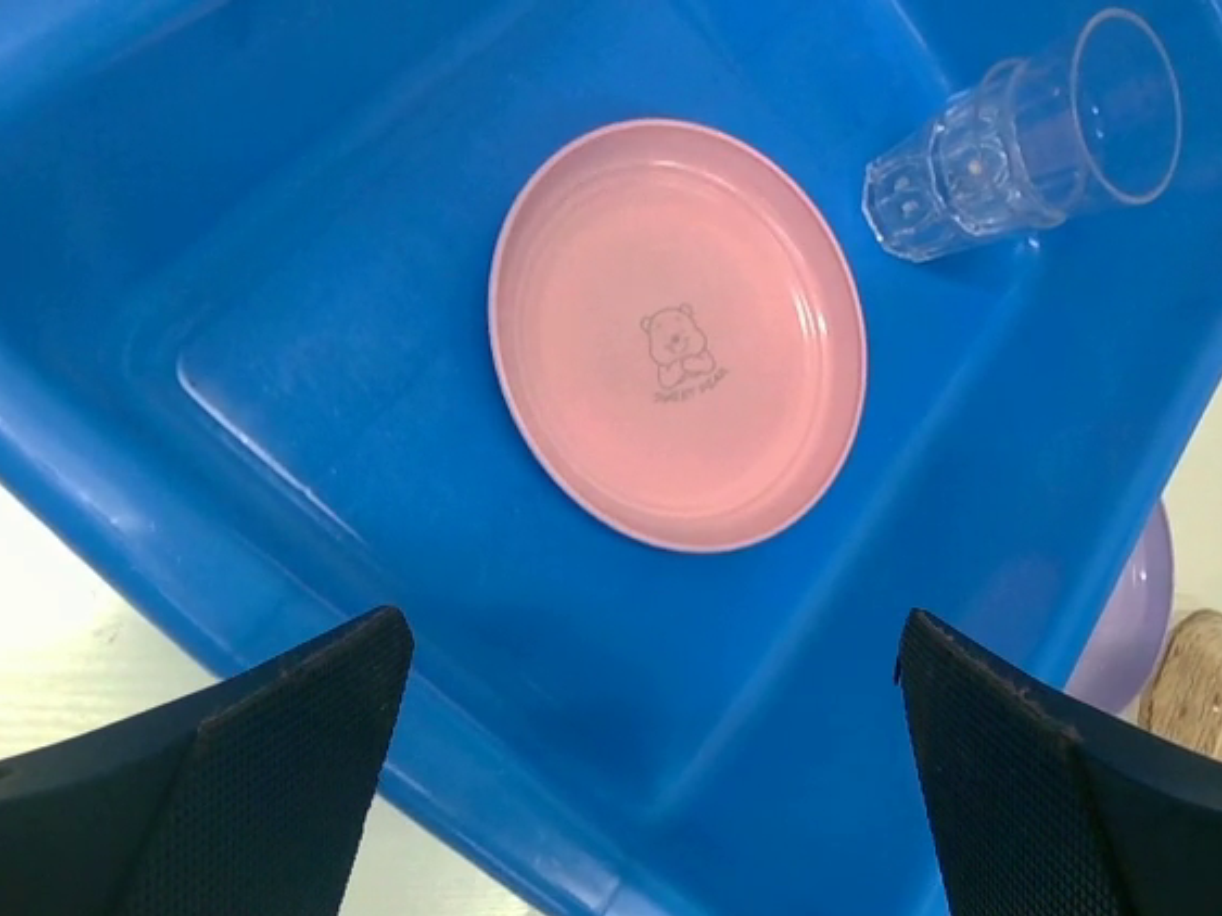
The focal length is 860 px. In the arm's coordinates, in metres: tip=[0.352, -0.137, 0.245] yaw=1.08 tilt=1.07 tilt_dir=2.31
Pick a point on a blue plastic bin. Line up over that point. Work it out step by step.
Blue plastic bin: at (252, 196)
Spot straight below the gripper: (382, 610)
Offset right in the image ≈ -0.056 m
Offset up in the image ≈ 0.157 m
Image right, in the arm's axes = (cos(yaw), sin(yaw)) = (cos(1.08), sin(1.08)) = (0.471, 0.882)
Image up, in the arm's axes = (-sin(yaw), cos(yaw)) = (-0.882, 0.471)
Move = offset right · image right + offset up · image up = -0.056 · (0.471, 0.882) + 0.157 · (-0.882, 0.471) = (-0.165, 0.025) m
New position = tip + move = (0.352, -0.137) + (-0.165, 0.025) = (0.187, -0.112) m
Distance to move = √((-0.165)² + 0.025²) = 0.167 m
Lined up before moving (within 0.02 m)? 0.167 ≥ 0.02, so no
